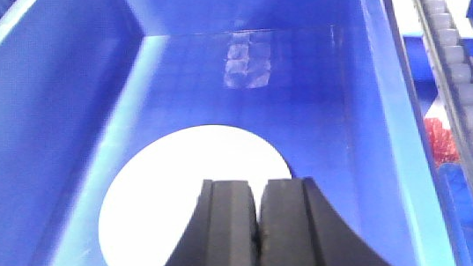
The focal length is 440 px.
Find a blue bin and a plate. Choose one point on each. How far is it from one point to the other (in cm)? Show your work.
Blue bin: at (388, 114), depth ≈ 28.2 cm
Plate: at (181, 188), depth ≈ 41.9 cm
Offset in the image plane ≈ 17.5 cm
Depth offset = 41.9 − 28.2 = 13.7 cm
Total distance = √(offset in the image plane² + depth offset²) = √(17.5² + 13.7²) = 22.2 cm
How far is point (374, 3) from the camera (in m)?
0.382
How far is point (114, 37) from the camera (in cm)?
59.5
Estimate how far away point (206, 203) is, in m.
0.104
